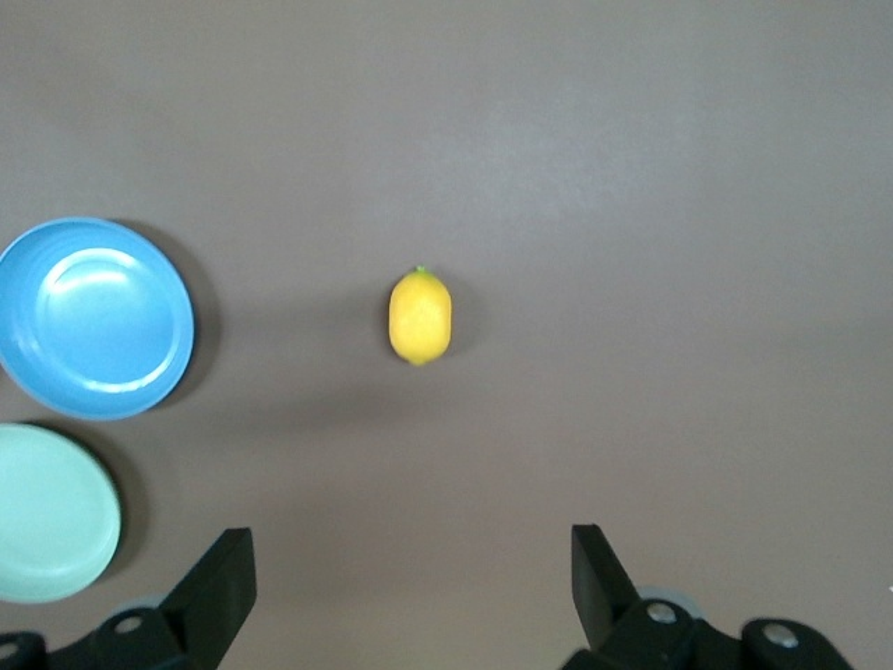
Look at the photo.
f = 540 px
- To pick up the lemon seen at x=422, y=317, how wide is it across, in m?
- around 0.060 metres
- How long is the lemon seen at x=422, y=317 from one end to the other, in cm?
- around 9.3 centimetres
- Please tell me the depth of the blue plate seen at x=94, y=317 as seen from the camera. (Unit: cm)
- around 54.4 centimetres
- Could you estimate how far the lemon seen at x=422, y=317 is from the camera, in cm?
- around 49.4 centimetres
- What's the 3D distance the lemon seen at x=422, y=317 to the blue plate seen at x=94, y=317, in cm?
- around 34.0 centimetres
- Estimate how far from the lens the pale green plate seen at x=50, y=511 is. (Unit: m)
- around 0.579 metres
